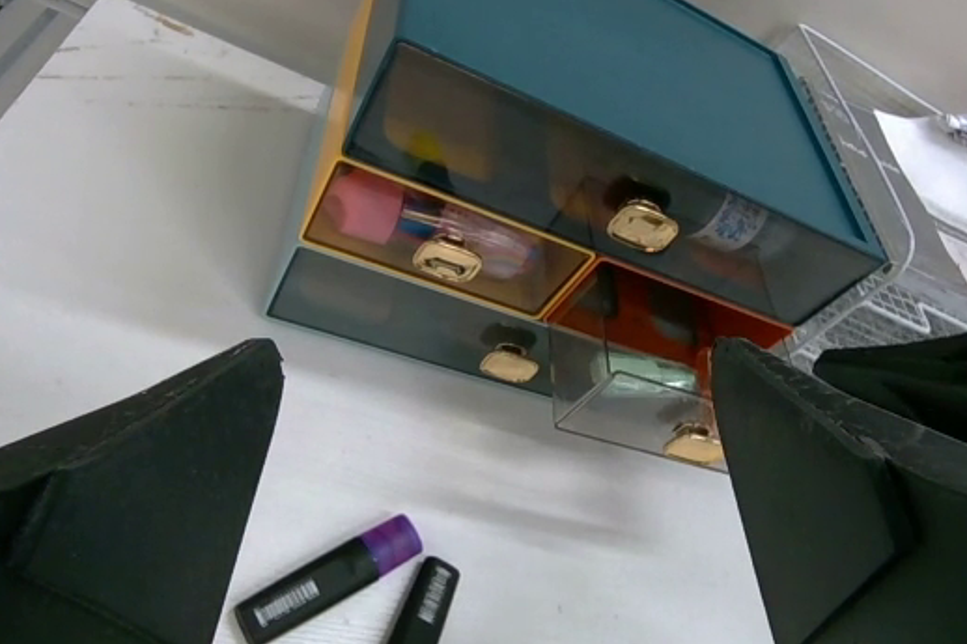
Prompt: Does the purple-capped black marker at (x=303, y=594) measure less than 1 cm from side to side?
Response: no

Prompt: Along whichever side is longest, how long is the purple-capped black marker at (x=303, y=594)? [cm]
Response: Lengthwise, the purple-capped black marker at (x=303, y=594) comes in at around 10.5 cm.

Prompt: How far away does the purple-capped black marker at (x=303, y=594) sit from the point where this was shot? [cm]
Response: The z-distance from the camera to the purple-capped black marker at (x=303, y=594) is 37.6 cm.

